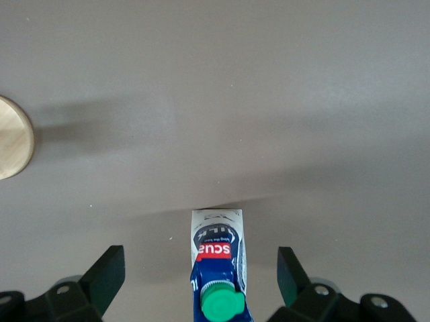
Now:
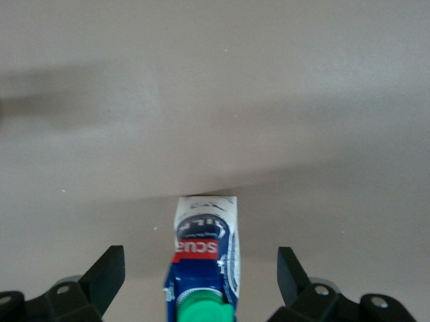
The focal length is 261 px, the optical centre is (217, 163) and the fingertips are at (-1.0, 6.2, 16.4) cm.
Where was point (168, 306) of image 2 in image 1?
[195, 295]
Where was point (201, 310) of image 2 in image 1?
[220, 297]
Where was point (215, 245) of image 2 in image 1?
[228, 248]
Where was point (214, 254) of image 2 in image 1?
[228, 255]
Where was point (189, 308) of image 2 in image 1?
[210, 296]
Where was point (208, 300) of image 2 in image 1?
[225, 289]
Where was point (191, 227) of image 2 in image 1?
[208, 234]
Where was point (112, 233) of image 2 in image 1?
[133, 242]
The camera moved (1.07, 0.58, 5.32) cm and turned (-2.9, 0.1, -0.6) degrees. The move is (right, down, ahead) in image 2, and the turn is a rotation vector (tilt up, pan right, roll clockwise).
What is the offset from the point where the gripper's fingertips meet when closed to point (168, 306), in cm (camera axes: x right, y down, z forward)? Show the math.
Match in image 1: (195, 295)
Lens distortion: small
With the camera's turn undone = (195, 295) rotated by (2.9, -0.1, 0.6) degrees = (194, 279)
Shift in y = 279 - 306 = -27 px
Pixels from centre = 279 - 163 = 116 px
Depth = (focal length * move down - pixels from centre * move ahead) / shift = (261 * 0.58 - 116 * 5.32) / (-27) = (151.38 - 617.12) / (-27) = -465.74 / (-27) = 17.2 cm
Right of the camera = (x - centre x) * depth / focal length = (168 - 217) * 17.2 / 261 = -3.2 cm
Down from the camera = (y - centre y) * depth / focal length = (306 - 163) * 17.2 / 261 = 9.4 cm
Offset = (right, down, depth) - fingertips = (-3.2, 9.4, 17.2) - (-1.0, 6.2, 16.4) = (-2.2, 3.2, 0.8) cm
Would closing now pinch that exact spot? no
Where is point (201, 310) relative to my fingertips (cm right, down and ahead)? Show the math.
Match in image 1: (220, 297)
Lens distortion: small
With the camera's turn undone = (220, 297) rotated by (2.9, -0.1, 0.6) degrees = (218, 281)
Shift in y = 281 - 310 = -29 px
Pixels from centre = 281 - 163 = 118 px
Depth = (focal length * move down - pixels from centre * move ahead) / shift = (261 * 0.58 - 118 * 5.32) / (-29) = (151.38 - 627.76) / (-29) = -476.38 / (-29) = 16.4 cm
Right of the camera = (x - centre x) * depth / focal length = (201 - 217) * 16.4 / 261 = -1.0 cm
Down from the camera = (y - centre y) * depth / focal length = (310 - 163) * 16.4 / 261 = 9.2 cm
Offset = (right, down, depth) - fingertips = (-1.0, 9.2, 16.4) - (-1.0, 6.2, 16.4) = (0.0, 3.0, 0.0) cm
Would closing now pinch that exact spot? no
